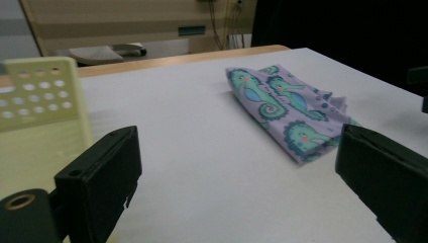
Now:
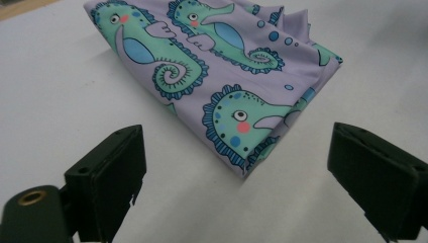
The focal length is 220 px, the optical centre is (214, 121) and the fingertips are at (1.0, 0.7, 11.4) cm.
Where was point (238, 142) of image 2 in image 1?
[301, 144]
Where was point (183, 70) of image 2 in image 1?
[275, 108]
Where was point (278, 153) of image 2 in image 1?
[319, 161]
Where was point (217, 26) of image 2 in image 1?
[292, 94]
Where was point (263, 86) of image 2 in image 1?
[317, 126]
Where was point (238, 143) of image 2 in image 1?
[301, 145]
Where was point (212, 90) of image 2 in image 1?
[290, 120]
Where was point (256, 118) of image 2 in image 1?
[312, 138]
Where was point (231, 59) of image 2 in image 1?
[300, 110]
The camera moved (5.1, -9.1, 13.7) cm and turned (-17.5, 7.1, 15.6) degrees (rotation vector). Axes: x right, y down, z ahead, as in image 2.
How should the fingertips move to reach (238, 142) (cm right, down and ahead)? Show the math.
Same point in image 1: (301, 144)
Lens distortion: small
Corrected for the turn = (301, 144) rotated by (17.5, -7.1, -15.6) degrees = (267, 57)
Parallax in y = 57 - 142 = -85 px
Pixels from centre = 57 - 121 = -64 px
Depth = (focal length · move down - pixels from centre · move ahead) / parallax = (220 · (-9.1) - (-64) · 13.7) / (-85) = (-2002 - (-876.8)) / (-85) = -1125.2 / (-85) = 13.2 cm
Right of the camera = (x - centre x) · depth / focal length = (238 - 214) · 13.2 / 220 = 1.4 cm
Down from the camera = (y - centre y) · depth / focal length = (142 - 121) · 13.2 / 220 = 1.3 cm
From the fingertips = (right, down, depth) - fingertips = (1.4, 1.3, 13.2) - (1.0, 0.7, 11.4) = (0.4, 0.6, 1.8) cm
If I closed now, would that point be between the fingertips? no
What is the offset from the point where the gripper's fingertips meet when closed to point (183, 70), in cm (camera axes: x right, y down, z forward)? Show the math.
Same point in image 1: (275, 108)
Lens distortion: small
Corrected for the turn = (275, 108) rotated by (17.5, -7.1, -15.6) degrees = (235, 26)
Parallax in x = 235 - 183 = 52 px
Pixels from centre = 235 - 214 = 21 px
Depth = (focal length · move right - pixels from centre · move ahead) / parallax = (220 · 5.1 - 21 · 13.7) / 52 = (1122 - 287.7) / 52 = 834.3 / 52 = 16.0 cm
Right of the camera = (x - centre x) · depth / focal length = (183 - 214) · 16.0 / 220 = -2.3 cm
Down from the camera = (y - centre y) · depth / focal length = (70 - 121) · 16.0 / 220 = -3.7 cm
From the fingertips = (right, down, depth) - fingertips = (-2.3, -3.7, 16.0) - (1.0, 0.7, 11.4) = (-3.3, -4.4, 4.6) cm
If I closed now, would that point be between the fingertips? no
